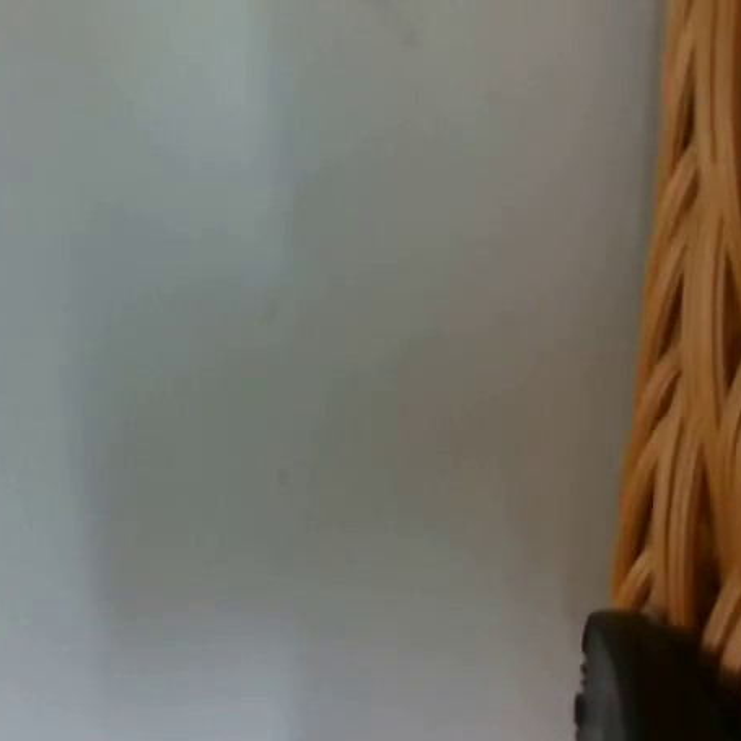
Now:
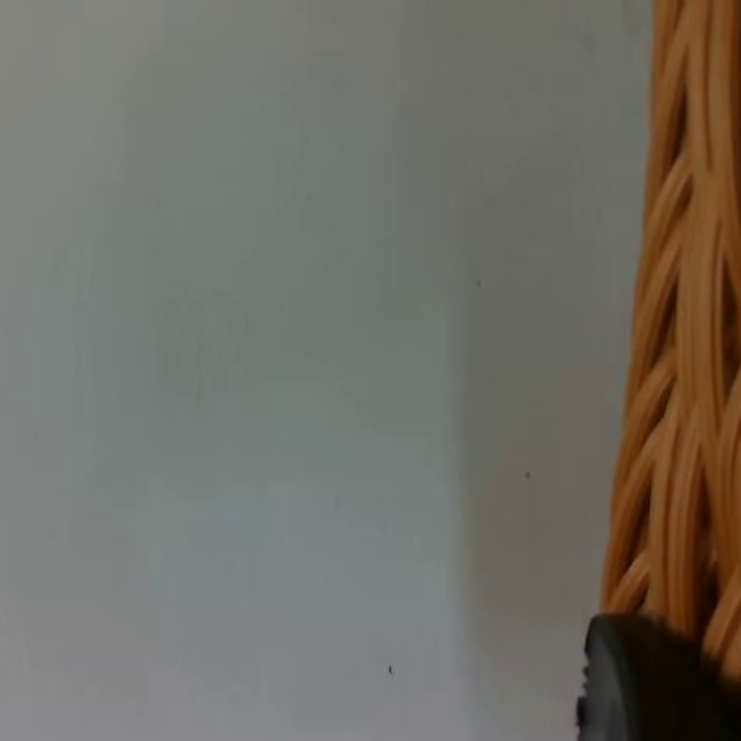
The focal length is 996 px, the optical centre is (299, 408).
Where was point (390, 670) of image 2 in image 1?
out of view
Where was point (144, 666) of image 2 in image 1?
out of view
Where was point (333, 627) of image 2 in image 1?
out of view
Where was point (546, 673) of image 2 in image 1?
out of view
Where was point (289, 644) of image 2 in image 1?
out of view
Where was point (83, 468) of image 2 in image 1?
out of view
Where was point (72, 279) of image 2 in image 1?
out of view
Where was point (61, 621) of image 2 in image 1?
out of view
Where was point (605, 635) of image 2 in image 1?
on the gripper
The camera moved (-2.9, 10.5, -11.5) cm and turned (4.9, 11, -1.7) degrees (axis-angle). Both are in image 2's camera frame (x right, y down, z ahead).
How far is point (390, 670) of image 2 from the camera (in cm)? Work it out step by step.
Match in image 1: out of view, so can't triangulate
Depth by eye ≈ 27.3 cm
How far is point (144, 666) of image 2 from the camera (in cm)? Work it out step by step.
Match in image 1: out of view, so can't triangulate
Depth by eye ≈ 24.4 cm
